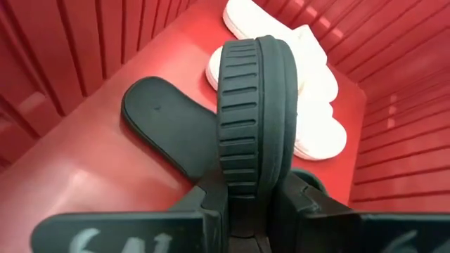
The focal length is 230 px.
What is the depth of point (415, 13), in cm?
37.0
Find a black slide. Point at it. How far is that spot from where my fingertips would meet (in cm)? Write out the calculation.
Where the fingertips would meet: pixel (247, 168), depth ≈ 11.0 cm
Black slide: pixel (169, 120), depth ≈ 27.2 cm
Ahead = object depth − fingertip depth = 27.2 − 11.0 = 16.2 cm
Right of the fingertips ≈ -7.8 cm
Down from the fingertips ≈ -2.9 cm
Straight-line distance = √(ahead² + right² + down²) = √(16.2² + (-7.8)² + (-2.9)²) = 18.2 cm
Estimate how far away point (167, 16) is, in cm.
33.4
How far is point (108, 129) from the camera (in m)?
0.265
